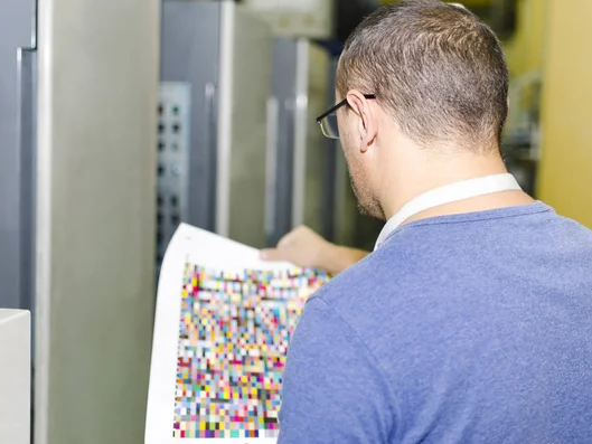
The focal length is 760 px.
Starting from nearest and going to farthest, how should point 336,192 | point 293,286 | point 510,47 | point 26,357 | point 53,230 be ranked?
point 26,357 < point 53,230 < point 293,286 < point 336,192 < point 510,47

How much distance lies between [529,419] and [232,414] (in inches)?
17.4

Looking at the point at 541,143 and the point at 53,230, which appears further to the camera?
the point at 541,143

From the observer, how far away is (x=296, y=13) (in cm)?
428

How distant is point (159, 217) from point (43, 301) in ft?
2.55

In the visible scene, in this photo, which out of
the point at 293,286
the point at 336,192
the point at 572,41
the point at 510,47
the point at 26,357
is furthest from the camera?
the point at 510,47

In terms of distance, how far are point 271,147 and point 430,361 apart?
1.76m

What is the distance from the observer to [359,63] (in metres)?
0.94

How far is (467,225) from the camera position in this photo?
0.81m

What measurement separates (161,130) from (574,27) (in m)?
1.69

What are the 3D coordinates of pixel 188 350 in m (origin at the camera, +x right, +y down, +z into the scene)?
(-0.16, 0.19, 1.11)

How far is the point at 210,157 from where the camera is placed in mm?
1741

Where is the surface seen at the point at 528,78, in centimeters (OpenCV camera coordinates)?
(124, -76, 404)

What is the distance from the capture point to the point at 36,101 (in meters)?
1.00

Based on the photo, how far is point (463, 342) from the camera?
76 centimetres

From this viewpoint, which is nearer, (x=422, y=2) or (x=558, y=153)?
(x=422, y=2)

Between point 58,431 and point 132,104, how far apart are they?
1.85 ft

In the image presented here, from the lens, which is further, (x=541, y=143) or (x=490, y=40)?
(x=541, y=143)

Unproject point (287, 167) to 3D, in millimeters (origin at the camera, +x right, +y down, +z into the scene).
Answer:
(-29, -180, 2484)

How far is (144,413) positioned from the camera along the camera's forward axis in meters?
1.49

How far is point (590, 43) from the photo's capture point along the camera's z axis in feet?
8.27

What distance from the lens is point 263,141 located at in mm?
2160

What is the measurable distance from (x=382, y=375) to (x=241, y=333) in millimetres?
473
